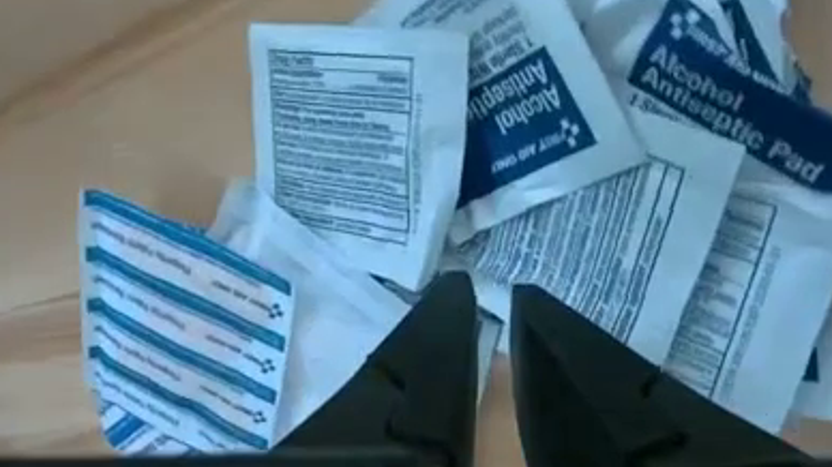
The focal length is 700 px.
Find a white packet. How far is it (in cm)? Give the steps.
Pixel: (359, 88)
Edge pixels: (349, 261), (359, 28)
Apparent size = √((359 - 349)² + (261 - 28)²) = 233 px
Actual size ≈ 4.9 cm
Depth = focal length × actual size / apparent size = 700 × 4.9 / 233 = 14.7 cm
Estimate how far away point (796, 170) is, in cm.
10.1
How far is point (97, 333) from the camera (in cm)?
18.4
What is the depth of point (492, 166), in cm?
12.4
